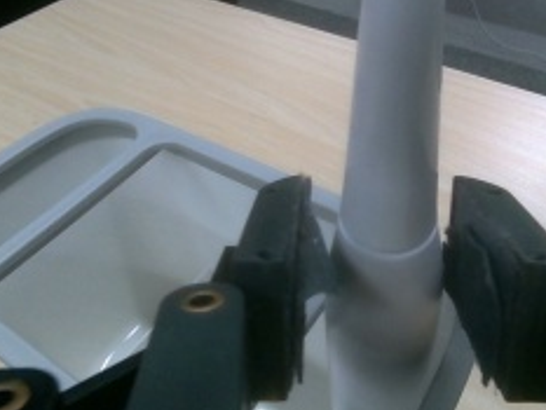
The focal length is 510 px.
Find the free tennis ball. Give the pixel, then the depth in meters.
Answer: The camera can't see the free tennis ball from here.
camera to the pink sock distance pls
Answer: I can't find the pink sock in this picture.
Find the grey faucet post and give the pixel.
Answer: (397, 113)
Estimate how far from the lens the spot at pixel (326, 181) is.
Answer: 0.304 metres
